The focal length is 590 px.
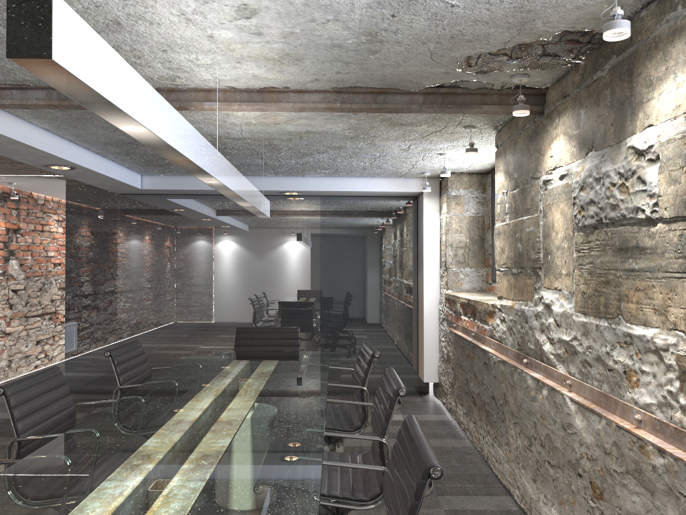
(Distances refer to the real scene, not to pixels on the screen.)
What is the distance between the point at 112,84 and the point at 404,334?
16.7 ft

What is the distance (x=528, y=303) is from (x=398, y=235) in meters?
3.05

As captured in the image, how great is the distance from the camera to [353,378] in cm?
360

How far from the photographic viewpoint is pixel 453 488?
3.48 meters

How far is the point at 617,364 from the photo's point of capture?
2079 millimetres

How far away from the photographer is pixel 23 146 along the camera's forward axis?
3.63m

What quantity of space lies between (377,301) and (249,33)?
4124mm

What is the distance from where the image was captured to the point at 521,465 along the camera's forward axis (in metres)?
3.17

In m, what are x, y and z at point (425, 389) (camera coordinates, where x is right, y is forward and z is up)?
(0.83, 6.04, -1.34)

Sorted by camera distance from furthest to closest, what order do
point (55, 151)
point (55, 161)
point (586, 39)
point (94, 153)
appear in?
point (94, 153) → point (55, 161) → point (55, 151) → point (586, 39)

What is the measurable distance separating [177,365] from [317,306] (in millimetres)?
2697

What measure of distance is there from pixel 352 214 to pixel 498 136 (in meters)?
2.56

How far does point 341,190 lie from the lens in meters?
5.68

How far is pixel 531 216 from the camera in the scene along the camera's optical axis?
3.03 meters

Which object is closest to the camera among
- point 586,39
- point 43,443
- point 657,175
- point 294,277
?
point 657,175

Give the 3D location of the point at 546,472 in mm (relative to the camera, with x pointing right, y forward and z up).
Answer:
(957, 2796, -1010)

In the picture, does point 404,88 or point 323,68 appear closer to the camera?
point 323,68

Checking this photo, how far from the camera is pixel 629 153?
2.00 metres

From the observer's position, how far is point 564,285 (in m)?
2.60

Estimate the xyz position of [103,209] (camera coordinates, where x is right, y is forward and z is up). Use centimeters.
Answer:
(-244, 606, 49)

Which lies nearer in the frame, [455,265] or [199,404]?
[199,404]

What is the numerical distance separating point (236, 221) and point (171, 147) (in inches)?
175

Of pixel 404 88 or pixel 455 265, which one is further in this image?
pixel 455 265
